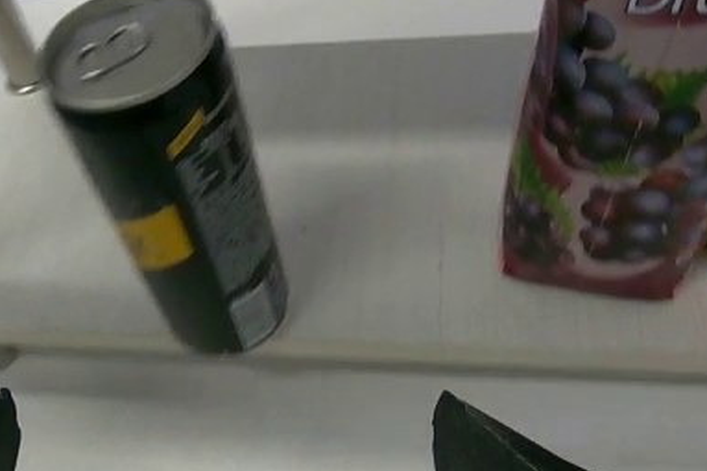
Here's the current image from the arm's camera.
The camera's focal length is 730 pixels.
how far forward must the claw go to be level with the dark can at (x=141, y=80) 0.102 m ahead.
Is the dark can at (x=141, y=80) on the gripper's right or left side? The answer is left.
